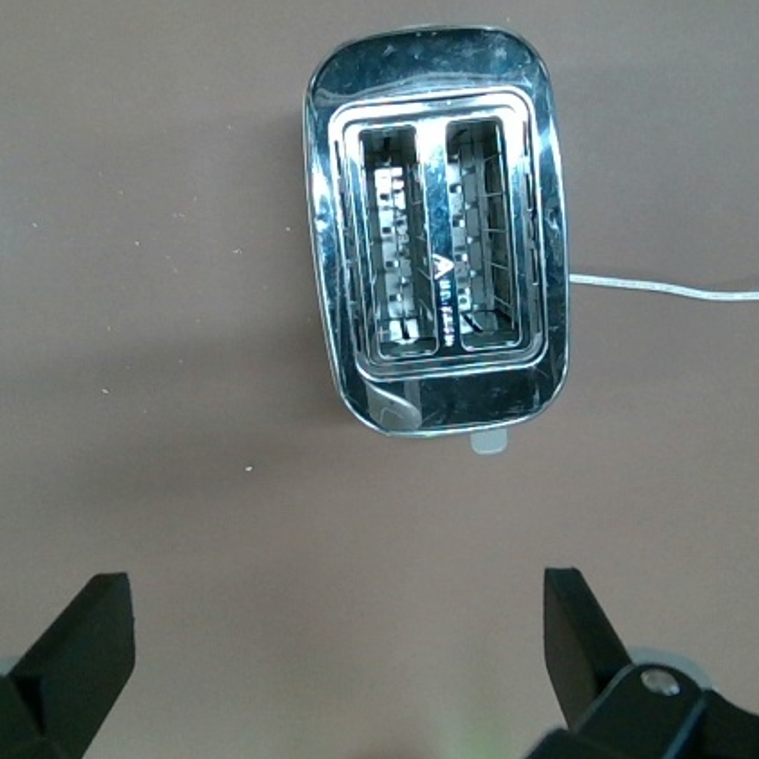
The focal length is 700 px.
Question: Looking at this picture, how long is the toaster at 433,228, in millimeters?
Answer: 247 millimeters.

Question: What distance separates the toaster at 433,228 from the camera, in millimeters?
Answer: 434 millimeters.

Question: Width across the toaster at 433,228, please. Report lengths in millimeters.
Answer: 157 millimeters.

